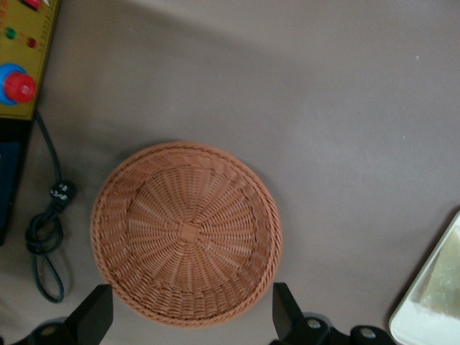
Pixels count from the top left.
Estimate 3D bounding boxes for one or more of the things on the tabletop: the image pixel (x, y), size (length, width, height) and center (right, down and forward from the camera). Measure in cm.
- brown wicker basket: [185, 234], [28.5, 28.0, 5.3], [-6.7, 9.8, 44.7] cm

